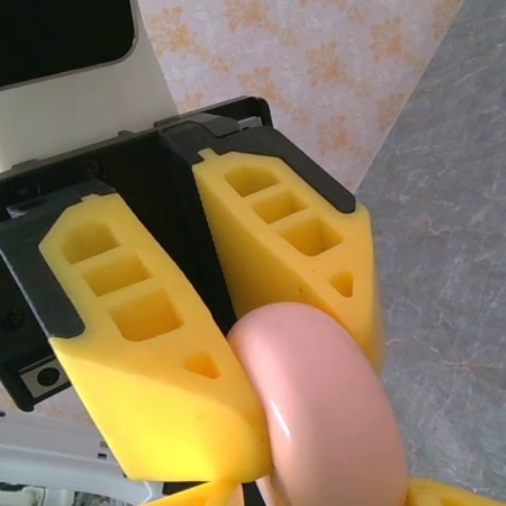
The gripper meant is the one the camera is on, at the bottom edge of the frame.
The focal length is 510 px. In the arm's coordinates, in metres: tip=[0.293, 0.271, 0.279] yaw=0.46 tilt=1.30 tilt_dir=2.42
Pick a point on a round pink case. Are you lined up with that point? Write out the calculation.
Round pink case: at (334, 490)
Where the gripper would land if it went straight down: (322, 501)
Gap right in the picture ≈ 0.015 m
Gap up in the picture ≈ -0.004 m
Picture right, in the arm's axes = (cos(yaw), sin(yaw)) = (cos(0.46), sin(0.46)) = (0.896, 0.444)
Picture up, in the arm's axes = (-sin(yaw), cos(yaw)) = (-0.444, 0.896)
Move = gap right × picture right + gap up × picture up = 0.015 × (0.896, 0.444) + (-0.004) × (-0.444, 0.896) = (0.015, 0.003) m
Target = tip + move = (0.293, 0.271) + (0.015, 0.003) = (0.308, 0.274) m
Length of the move = √(0.015² + 0.003²) = 0.015 m
Lined up (within 0.02 m)? 0.015 < 0.02, so yes
